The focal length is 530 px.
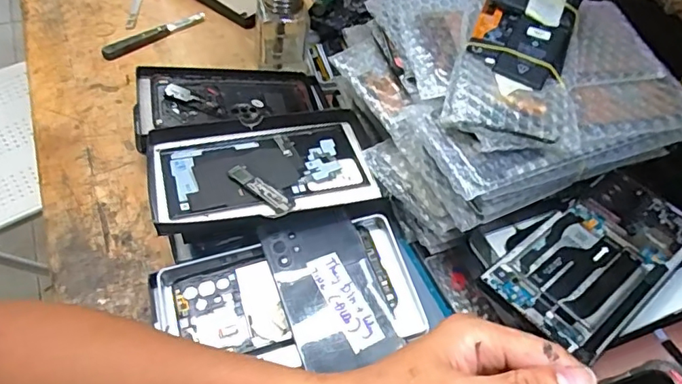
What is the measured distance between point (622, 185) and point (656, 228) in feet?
0.12

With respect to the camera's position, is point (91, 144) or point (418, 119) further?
point (91, 144)

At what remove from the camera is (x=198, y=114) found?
0.49 metres

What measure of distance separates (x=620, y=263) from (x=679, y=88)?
5.43 inches

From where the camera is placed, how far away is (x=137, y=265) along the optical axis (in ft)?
1.35

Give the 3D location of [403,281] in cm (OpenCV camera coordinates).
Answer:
(4.7, 7.1, 41.8)

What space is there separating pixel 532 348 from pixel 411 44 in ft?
0.75

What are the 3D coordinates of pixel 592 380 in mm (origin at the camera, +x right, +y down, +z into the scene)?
(115, 88, 254)

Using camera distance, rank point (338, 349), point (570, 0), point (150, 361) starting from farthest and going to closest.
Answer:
point (570, 0)
point (338, 349)
point (150, 361)

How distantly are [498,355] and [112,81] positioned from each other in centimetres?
46.8

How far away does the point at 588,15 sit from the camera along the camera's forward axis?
42.9cm

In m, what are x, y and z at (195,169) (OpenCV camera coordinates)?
(-0.119, -0.018, 0.421)

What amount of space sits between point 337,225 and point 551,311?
156 mm

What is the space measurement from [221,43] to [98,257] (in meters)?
0.32

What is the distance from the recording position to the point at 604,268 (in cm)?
35.5

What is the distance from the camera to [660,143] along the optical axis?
1.313ft

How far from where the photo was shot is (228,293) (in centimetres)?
38.9

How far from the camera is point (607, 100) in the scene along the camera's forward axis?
395mm

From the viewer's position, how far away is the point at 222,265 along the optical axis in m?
0.40

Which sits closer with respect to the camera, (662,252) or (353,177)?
(662,252)

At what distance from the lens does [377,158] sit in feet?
1.38

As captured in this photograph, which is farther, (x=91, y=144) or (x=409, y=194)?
(x=91, y=144)

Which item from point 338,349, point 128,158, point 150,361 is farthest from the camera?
point 128,158
